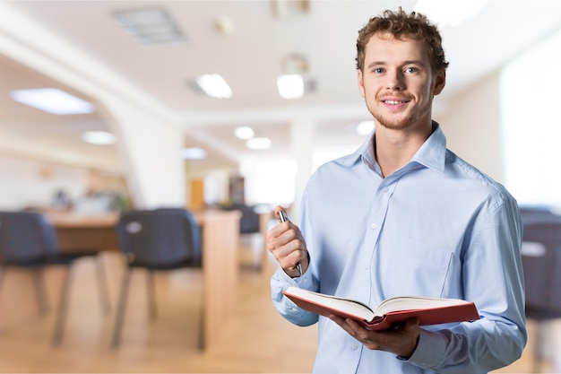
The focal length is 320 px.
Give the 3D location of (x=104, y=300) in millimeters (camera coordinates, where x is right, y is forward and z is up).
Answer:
(-1341, 2424, -866)

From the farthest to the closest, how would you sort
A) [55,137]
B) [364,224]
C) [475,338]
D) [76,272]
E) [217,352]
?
[55,137]
[76,272]
[217,352]
[364,224]
[475,338]

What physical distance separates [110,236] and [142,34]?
1.60 m

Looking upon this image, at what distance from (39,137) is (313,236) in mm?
8465

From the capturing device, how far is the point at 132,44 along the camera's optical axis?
241 cm

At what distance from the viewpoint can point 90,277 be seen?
10.7 ft

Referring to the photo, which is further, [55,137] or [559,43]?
[55,137]

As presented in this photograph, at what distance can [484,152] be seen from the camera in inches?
30.2

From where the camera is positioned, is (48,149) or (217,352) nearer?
(217,352)

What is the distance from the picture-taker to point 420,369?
59 cm

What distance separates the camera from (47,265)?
6.47ft

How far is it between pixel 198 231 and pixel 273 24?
1.22m

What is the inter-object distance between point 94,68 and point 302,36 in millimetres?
2466

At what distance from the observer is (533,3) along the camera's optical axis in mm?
735

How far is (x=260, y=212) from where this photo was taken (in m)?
3.34

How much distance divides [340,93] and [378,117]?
0.44 metres

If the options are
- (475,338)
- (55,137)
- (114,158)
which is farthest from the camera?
(114,158)

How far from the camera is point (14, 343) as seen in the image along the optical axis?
1785mm

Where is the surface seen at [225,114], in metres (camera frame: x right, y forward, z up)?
(-0.29, 1.68, 0.38)

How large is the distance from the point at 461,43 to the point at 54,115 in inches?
241

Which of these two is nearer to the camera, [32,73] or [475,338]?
[475,338]

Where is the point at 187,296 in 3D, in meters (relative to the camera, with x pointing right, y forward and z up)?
(-0.77, 2.63, -0.90)

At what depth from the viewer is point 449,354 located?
1.62ft
